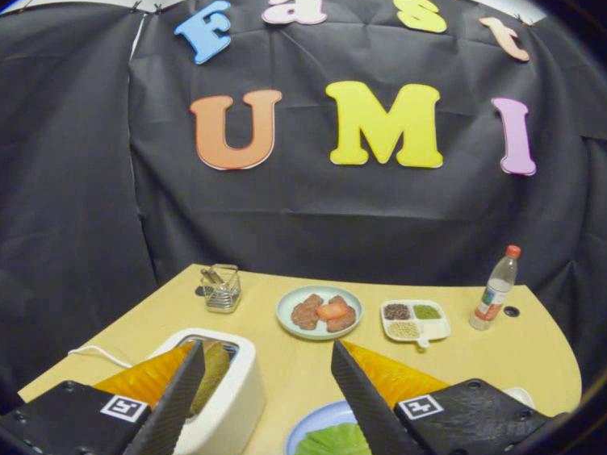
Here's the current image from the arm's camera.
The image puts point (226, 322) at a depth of 54 cm.
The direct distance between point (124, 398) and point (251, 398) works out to 25 cm.
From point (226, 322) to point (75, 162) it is 75 cm.
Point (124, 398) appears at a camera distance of 6 cm.
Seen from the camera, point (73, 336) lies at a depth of 54 cm.
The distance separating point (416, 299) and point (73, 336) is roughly 110 cm.
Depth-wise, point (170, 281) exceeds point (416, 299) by 10 cm.
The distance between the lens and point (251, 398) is 24 cm.
